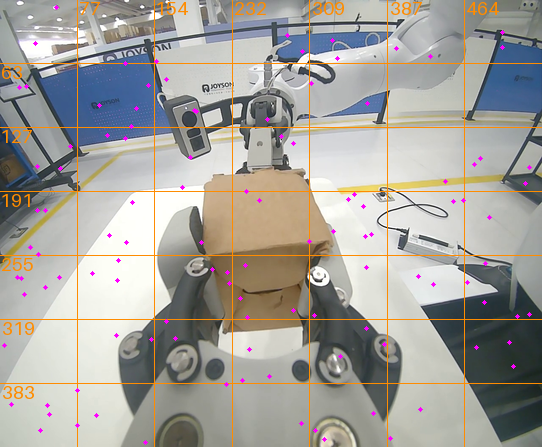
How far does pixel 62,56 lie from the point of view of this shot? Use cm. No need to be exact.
264

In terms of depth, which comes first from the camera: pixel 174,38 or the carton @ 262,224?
carton @ 262,224

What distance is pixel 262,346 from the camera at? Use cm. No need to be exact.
27

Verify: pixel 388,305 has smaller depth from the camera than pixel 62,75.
yes

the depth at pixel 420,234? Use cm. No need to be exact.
112

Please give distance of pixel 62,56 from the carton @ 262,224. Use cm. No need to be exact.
463

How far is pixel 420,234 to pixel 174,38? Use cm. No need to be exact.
321

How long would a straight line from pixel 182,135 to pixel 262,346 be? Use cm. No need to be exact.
29

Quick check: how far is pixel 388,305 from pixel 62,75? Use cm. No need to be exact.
380

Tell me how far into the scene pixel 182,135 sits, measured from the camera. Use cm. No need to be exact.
24

